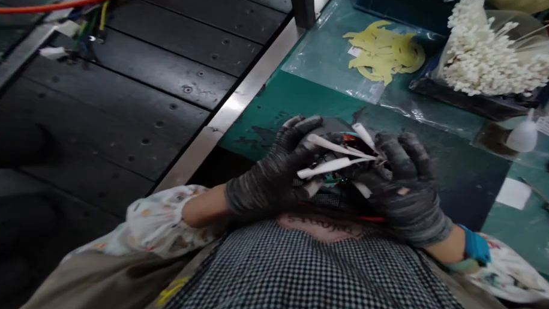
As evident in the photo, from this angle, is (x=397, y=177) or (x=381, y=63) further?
(x=381, y=63)

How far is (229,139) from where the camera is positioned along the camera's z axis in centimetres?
38.1

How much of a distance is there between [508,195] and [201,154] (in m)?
0.573

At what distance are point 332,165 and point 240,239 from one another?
6.14 inches

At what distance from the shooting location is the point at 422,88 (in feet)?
0.907

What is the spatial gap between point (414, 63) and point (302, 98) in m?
0.236

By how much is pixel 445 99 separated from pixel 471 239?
0.288 m

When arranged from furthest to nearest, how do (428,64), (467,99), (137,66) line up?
(137,66)
(428,64)
(467,99)

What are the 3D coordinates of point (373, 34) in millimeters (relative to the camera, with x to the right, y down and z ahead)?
(187, -309, 299)

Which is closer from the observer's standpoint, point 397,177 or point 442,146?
point 397,177

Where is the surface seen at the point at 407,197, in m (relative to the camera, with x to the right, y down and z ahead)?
(0.139, 0.061, 0.181)

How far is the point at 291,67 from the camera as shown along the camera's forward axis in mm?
339

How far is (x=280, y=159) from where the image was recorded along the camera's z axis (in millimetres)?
229

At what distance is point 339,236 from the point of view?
0.233 metres

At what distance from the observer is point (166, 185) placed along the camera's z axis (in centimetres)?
42.5

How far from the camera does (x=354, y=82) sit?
12.44 inches

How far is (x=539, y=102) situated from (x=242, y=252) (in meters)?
0.507

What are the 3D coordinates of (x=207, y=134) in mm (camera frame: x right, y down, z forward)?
(-124, -54, 391)

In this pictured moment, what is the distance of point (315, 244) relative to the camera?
217 millimetres

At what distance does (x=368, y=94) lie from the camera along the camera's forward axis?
309 millimetres

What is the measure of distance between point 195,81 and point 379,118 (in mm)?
369

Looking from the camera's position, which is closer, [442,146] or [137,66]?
[442,146]

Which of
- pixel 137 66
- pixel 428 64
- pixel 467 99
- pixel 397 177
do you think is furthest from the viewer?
pixel 137 66
